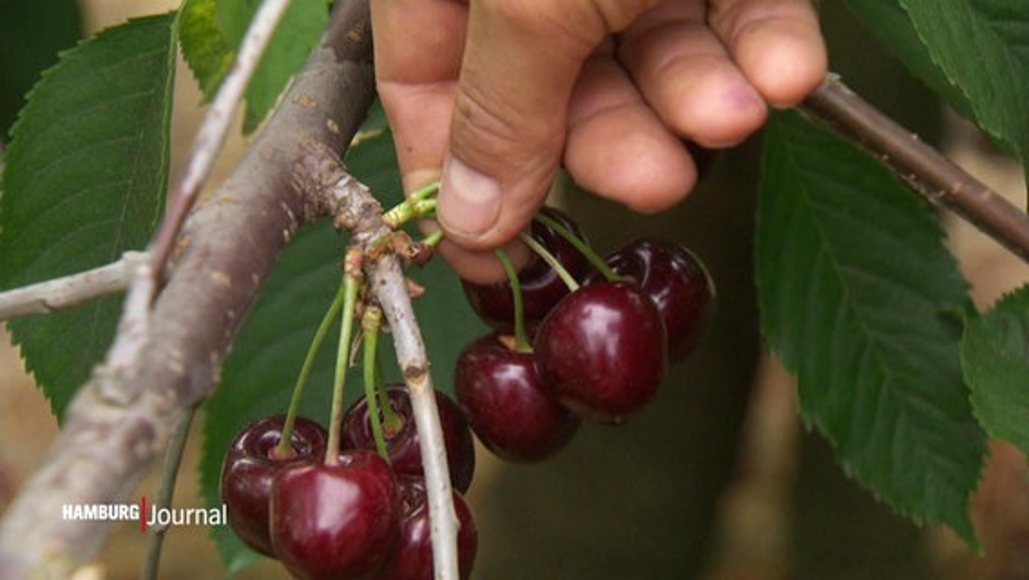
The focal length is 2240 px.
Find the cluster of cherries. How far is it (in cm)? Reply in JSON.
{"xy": [577, 338], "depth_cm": 42.8}
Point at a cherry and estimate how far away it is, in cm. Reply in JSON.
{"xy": [259, 473], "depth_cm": 41.9}
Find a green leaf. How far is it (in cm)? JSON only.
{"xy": [296, 330], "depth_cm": 54.2}
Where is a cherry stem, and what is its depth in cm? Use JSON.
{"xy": [343, 350], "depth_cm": 40.3}
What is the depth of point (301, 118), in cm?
43.8
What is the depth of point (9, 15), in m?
0.56
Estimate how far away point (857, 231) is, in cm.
55.6
